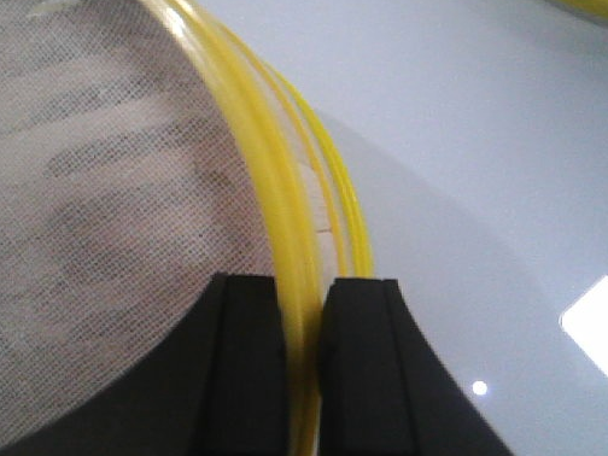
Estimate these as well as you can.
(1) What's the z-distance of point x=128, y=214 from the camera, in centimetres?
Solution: 15.3cm
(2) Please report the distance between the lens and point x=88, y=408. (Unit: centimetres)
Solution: 7.5cm
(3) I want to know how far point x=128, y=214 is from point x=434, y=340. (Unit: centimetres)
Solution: 16.0cm
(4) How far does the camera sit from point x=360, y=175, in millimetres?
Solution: 275mm
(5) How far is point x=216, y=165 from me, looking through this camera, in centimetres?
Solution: 14.9cm
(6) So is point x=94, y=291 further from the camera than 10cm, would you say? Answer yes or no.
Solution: yes
